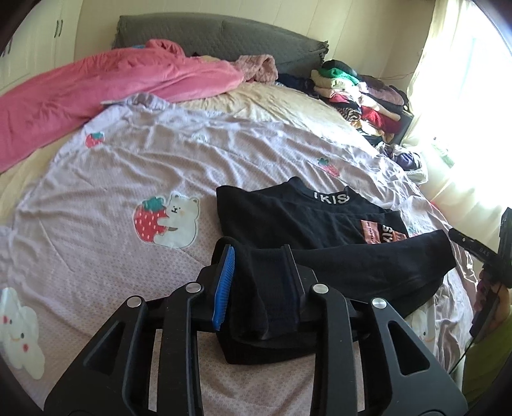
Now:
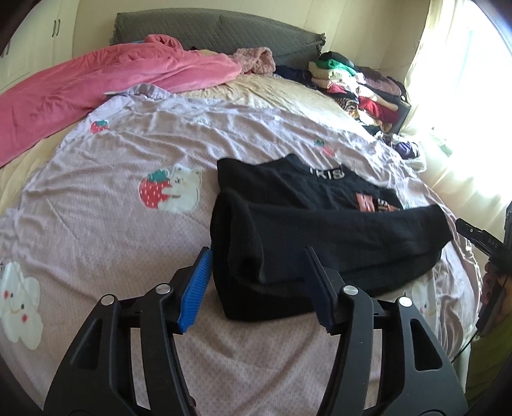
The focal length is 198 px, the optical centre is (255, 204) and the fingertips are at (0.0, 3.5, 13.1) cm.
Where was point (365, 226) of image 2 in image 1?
[371, 262]
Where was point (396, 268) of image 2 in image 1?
[400, 303]
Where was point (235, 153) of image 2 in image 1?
[235, 177]
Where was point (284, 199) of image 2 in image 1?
[288, 234]
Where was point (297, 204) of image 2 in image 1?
[301, 239]
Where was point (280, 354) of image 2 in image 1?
[279, 393]
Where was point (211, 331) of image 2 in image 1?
[212, 375]
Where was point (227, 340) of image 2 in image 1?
[228, 384]
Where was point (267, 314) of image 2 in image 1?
[268, 359]
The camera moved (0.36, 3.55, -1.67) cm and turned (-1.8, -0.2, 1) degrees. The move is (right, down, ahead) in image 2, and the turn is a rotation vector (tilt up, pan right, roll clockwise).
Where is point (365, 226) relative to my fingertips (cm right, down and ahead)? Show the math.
In image 1: (371, 262)
Lens distortion: too large to triangulate
Depth ≈ 21.8 cm
Right of the camera ≈ 13.7 cm
Down from the camera ≈ 2.7 cm
Offset = (right, down, depth) - fingertips = (13.7, 2.7, 21.8) - (0.0, 3.5, 13.1) = (13.7, -0.8, 8.7) cm
Is that point where the fingertips would close? no
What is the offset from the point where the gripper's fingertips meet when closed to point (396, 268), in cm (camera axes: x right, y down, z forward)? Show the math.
In image 1: (400, 303)
Lens distortion: too large to triangulate
Depth ≈ 20.6 cm
Right of the camera ≈ 19.1 cm
Down from the camera ≈ 8.7 cm
Offset = (right, down, depth) - fingertips = (19.1, 8.7, 20.6) - (0.0, 3.5, 13.1) = (19.1, 5.2, 7.5) cm
Is that point where the fingertips would close? no
